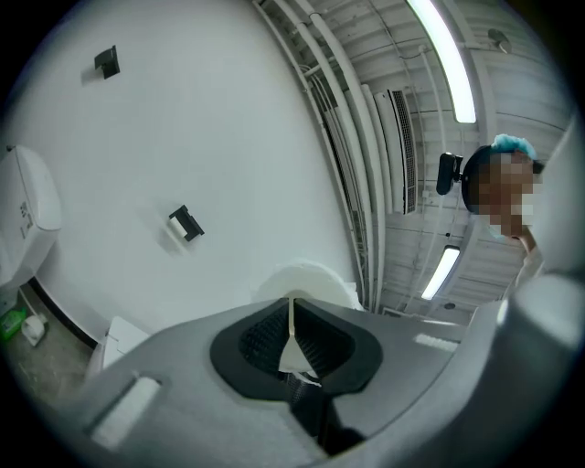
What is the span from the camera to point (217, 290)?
84.4 cm

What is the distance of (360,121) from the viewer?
42.50 inches

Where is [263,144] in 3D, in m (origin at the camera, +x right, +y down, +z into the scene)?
(-0.220, -0.681, 0.951)

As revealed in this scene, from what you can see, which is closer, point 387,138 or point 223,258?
point 223,258

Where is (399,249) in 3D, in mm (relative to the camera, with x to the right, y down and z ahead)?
(1870, 284, 2033)

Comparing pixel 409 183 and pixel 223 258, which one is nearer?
pixel 223 258

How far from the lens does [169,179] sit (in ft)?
1.903

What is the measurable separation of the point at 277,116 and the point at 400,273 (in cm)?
325.6

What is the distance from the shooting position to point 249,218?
967 millimetres

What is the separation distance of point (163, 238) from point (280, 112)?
4.313 ft

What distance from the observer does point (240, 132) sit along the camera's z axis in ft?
2.674

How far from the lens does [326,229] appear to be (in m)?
1.697

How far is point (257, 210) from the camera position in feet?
3.281

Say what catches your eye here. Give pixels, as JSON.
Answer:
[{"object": "thin white sheet", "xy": [292, 343]}, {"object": "small holder", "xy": [185, 224]}]

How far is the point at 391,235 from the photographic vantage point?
2006 millimetres

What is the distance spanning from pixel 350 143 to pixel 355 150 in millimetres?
92

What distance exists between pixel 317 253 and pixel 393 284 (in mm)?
2422
